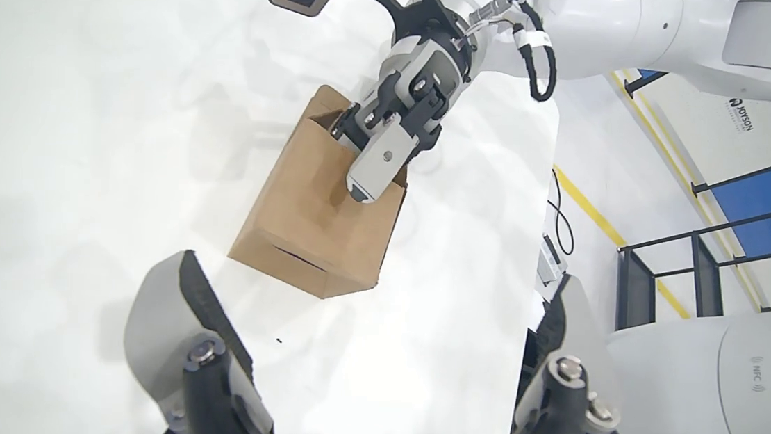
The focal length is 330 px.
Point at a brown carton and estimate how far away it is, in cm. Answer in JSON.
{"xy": [305, 232], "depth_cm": 20.2}
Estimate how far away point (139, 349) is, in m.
0.074
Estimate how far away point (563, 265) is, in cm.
154.1
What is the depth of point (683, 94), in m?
2.654
